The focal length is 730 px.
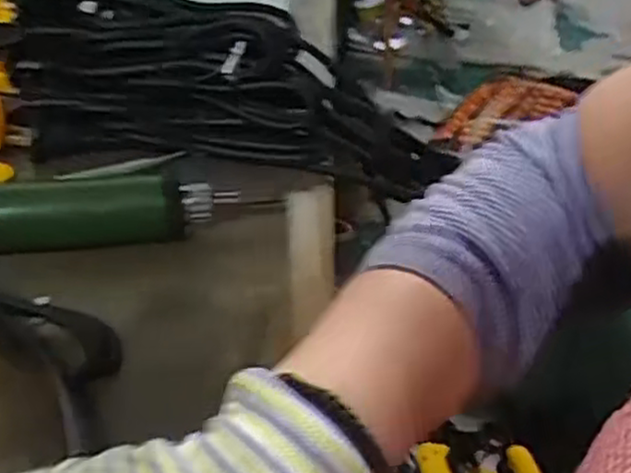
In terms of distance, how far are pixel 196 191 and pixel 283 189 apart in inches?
3.19

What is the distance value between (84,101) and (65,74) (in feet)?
0.086

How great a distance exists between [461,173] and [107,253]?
211 millimetres

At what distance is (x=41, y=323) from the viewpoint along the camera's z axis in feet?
1.186

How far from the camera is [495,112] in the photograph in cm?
131.0

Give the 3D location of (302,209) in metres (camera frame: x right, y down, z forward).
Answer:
(-0.010, -0.018, 0.488)

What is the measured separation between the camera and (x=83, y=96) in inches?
20.50

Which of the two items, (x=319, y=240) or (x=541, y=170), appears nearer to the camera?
(x=541, y=170)

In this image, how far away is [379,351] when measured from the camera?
0.882 ft

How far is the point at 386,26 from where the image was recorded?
112.05 inches

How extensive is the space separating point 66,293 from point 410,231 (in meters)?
0.195

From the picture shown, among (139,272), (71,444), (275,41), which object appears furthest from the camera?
(275,41)

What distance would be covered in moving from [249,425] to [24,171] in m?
0.338

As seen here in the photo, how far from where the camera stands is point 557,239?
32.3cm

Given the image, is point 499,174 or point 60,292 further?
point 60,292

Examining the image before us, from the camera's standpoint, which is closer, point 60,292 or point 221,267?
point 60,292

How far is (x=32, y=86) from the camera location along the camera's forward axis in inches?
20.62

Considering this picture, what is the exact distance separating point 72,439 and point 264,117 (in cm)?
27.9

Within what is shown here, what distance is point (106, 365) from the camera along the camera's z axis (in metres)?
0.358

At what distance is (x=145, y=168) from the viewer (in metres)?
0.490

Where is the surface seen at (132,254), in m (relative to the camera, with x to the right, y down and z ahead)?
(-0.111, 0.011, 0.431)

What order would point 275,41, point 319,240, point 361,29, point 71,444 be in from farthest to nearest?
point 361,29
point 275,41
point 319,240
point 71,444

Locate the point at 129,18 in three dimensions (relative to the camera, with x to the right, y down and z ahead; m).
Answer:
(-0.139, -0.162, 0.534)
